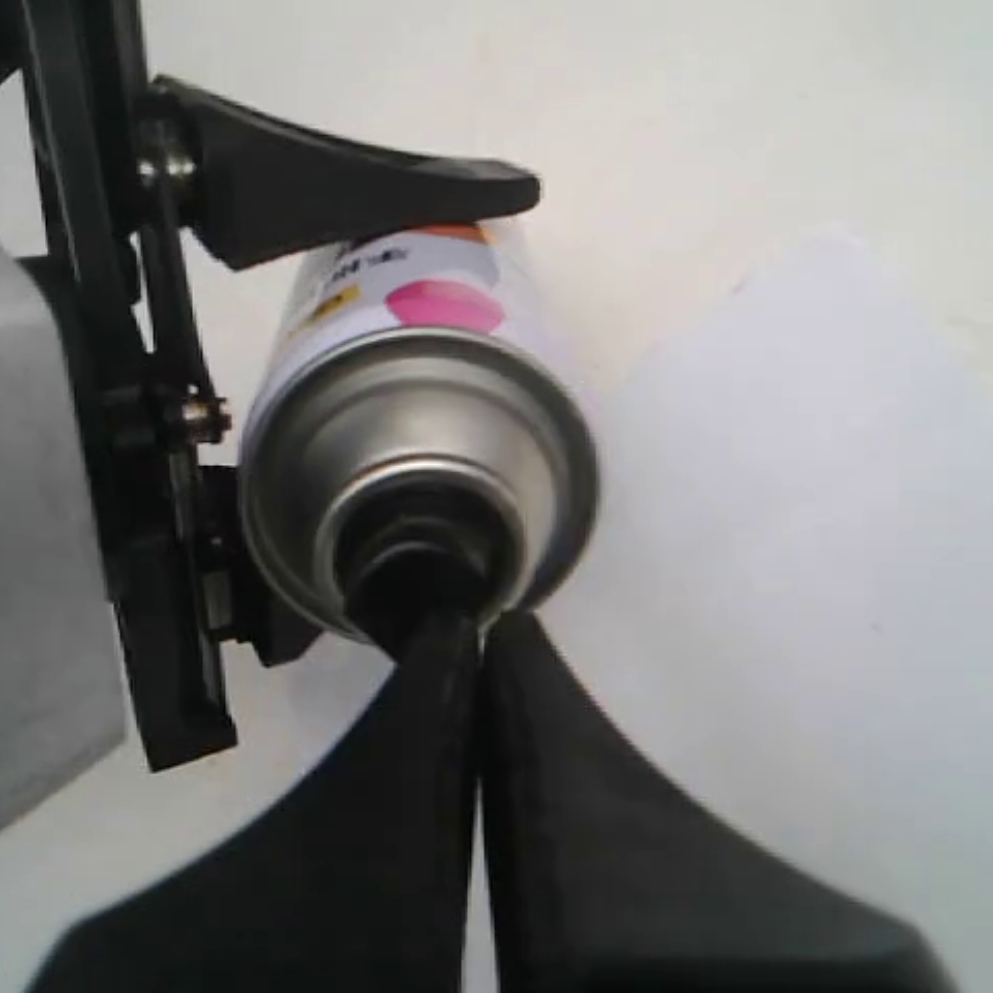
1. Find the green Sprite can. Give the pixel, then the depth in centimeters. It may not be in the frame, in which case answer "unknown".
unknown
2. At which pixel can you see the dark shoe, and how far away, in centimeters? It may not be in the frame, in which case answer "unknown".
unknown
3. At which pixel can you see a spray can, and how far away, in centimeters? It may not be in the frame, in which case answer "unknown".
(429, 466), 14 cm
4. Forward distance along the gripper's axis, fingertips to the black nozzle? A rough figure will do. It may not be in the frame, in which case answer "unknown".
2 cm.
